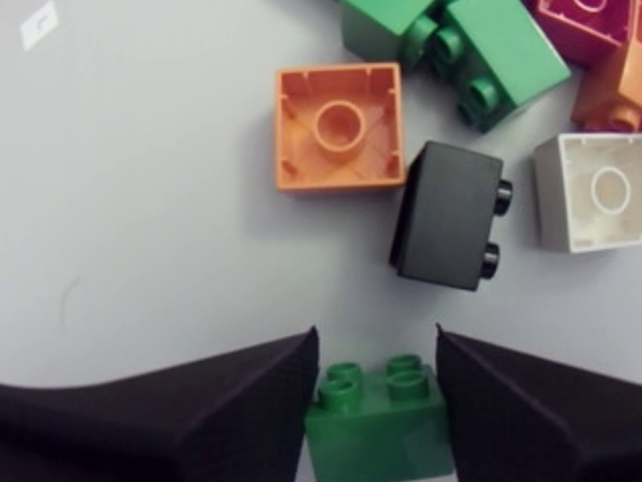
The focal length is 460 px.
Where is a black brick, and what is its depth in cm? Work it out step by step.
Pixel: (446, 213)
Edges: (439, 283), (467, 149)
Size in the image = sqrt((467 - 439)^2 + (283 - 149)^2) = 137 px
Actual size: about 3.1 cm
Distance from the camera = focal length * actual size / size in the image = 460 * 3.1 / 137 = 10.4 cm
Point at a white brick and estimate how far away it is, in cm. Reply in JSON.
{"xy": [598, 191], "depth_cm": 11.6}
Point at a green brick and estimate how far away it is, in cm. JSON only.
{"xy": [379, 430], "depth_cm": 9.4}
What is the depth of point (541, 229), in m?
0.135
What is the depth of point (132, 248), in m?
0.131
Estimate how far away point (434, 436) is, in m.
0.094
